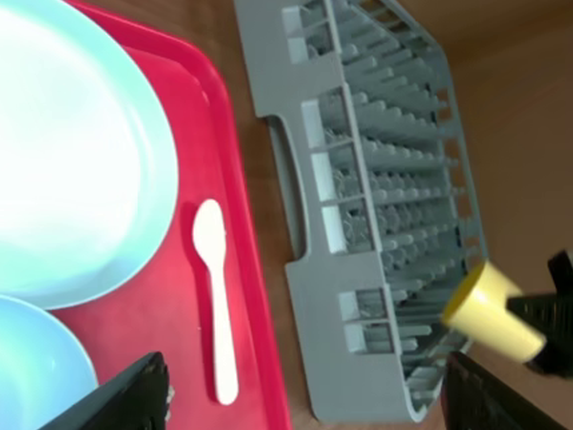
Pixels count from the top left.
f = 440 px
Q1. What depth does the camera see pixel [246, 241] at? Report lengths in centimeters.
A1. The camera is 38.1 cm from pixel [246, 241].

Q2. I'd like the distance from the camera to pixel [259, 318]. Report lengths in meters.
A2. That's 0.377 m.

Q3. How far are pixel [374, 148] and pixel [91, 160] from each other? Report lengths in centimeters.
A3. Approximately 27.1 cm.

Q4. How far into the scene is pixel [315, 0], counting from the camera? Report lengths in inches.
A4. 16.2 in, roughly.

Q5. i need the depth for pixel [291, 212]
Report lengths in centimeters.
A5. 44.9 cm, roughly.

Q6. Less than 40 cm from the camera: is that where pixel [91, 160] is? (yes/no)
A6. Yes

